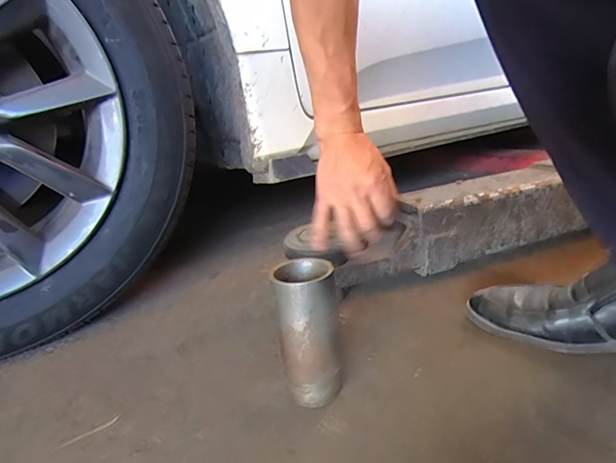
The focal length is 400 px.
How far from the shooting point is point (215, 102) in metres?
0.751

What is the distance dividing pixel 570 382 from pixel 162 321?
1.584 feet

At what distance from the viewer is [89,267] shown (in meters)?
0.523

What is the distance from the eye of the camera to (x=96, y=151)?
0.541 m

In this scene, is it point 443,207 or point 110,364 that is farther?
point 443,207

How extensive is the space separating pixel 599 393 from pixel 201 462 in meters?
0.350

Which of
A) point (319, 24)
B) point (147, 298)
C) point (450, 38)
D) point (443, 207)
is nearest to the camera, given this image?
point (319, 24)

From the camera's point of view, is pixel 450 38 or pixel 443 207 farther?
pixel 450 38

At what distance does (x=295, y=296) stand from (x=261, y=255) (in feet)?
1.489

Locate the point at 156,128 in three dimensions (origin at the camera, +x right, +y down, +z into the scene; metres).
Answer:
(-0.203, -0.137, 0.542)

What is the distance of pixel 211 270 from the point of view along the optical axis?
0.729 m

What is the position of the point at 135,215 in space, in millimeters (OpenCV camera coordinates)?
(-232, -22, 541)

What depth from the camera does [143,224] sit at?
54.9 cm

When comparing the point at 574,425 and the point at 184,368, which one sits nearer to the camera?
the point at 574,425

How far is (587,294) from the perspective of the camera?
15.64 inches

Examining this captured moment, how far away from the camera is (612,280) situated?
0.384 meters

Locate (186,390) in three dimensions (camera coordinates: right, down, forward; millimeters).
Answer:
(-126, 164, 417)

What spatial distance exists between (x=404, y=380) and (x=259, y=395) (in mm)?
143

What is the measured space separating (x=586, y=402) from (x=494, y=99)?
2.697 feet

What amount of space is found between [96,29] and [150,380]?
429 millimetres

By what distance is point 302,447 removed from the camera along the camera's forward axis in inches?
13.12

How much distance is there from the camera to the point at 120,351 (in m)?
0.497

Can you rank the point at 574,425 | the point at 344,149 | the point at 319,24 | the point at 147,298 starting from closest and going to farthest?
1. the point at 574,425
2. the point at 319,24
3. the point at 344,149
4. the point at 147,298
